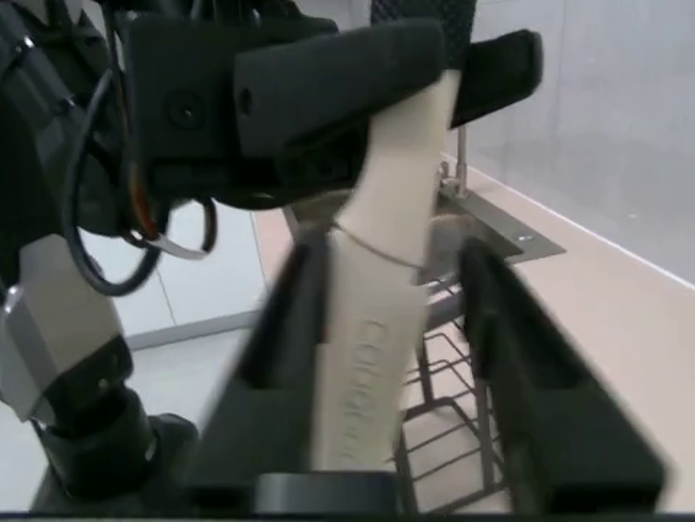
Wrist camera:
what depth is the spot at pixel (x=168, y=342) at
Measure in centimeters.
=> Around 194.0 cm
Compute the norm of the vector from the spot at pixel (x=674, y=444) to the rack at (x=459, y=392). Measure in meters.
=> Around 0.199 m
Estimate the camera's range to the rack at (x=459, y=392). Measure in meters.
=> Around 0.508 m
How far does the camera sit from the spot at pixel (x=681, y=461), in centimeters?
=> Around 39.8 cm
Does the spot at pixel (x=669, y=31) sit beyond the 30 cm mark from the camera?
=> Yes
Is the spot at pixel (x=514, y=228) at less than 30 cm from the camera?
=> No
